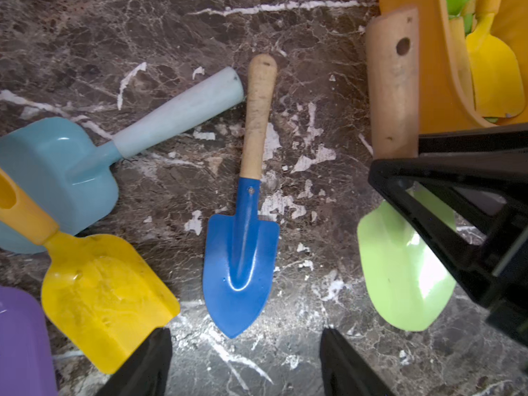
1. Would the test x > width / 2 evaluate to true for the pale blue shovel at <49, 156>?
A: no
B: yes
A
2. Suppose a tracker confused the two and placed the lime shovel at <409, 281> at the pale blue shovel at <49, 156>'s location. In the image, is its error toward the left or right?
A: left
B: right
A
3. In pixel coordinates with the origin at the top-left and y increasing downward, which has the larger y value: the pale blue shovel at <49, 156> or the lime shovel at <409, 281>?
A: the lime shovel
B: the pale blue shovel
A
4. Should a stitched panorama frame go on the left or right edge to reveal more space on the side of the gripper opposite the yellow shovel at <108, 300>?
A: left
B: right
B
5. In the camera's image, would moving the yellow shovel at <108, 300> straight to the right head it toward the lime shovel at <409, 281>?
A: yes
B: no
A
